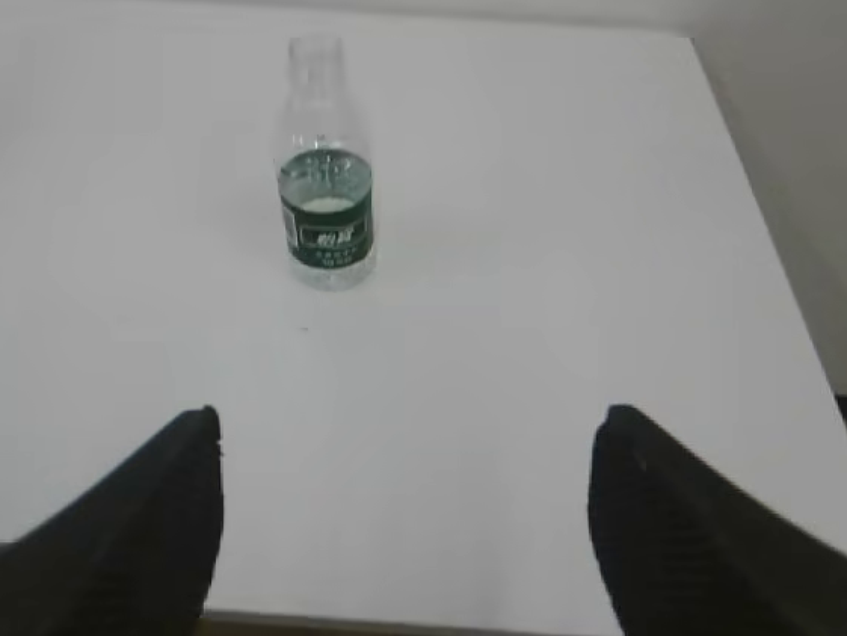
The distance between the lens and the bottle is 430 millimetres.
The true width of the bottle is 54 millimetres.
